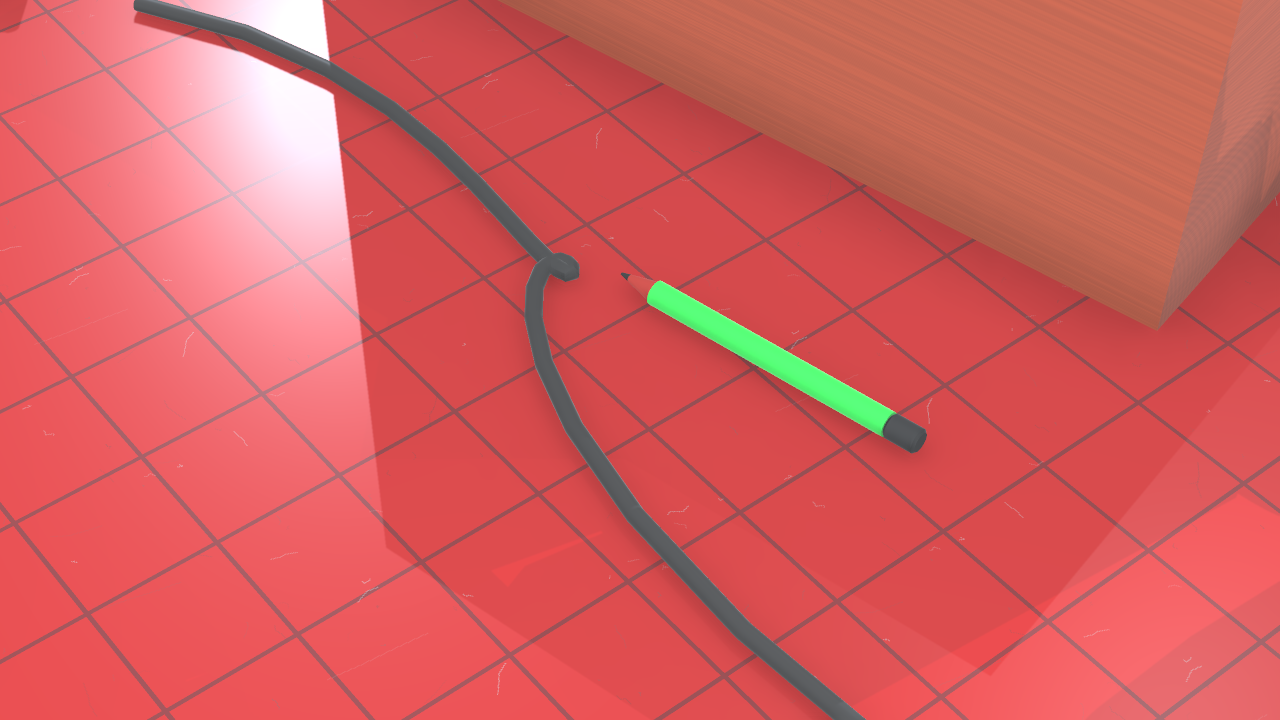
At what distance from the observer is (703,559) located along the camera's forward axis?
0.71m

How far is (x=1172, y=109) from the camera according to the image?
726mm

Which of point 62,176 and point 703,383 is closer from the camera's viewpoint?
point 703,383

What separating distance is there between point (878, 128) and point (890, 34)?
4.2 centimetres

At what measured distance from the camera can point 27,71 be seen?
2.857 ft

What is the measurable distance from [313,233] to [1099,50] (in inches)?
11.07

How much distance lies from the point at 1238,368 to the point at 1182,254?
0.04m

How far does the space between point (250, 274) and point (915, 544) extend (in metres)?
0.25

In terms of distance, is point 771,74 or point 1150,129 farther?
point 771,74

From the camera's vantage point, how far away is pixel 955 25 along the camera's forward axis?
0.76 m

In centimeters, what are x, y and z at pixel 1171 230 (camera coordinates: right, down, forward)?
(17.7, -4.3, 75.5)

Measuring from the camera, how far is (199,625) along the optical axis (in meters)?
0.69

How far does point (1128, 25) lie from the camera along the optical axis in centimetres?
71.8

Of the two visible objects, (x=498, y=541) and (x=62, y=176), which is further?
(x=62, y=176)

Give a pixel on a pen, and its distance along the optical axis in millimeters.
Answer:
(781, 363), 759 millimeters

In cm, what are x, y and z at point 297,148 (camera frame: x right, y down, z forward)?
(-12.7, -7.8, 84.3)

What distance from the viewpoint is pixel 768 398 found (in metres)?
0.76

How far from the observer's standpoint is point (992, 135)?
2.564ft
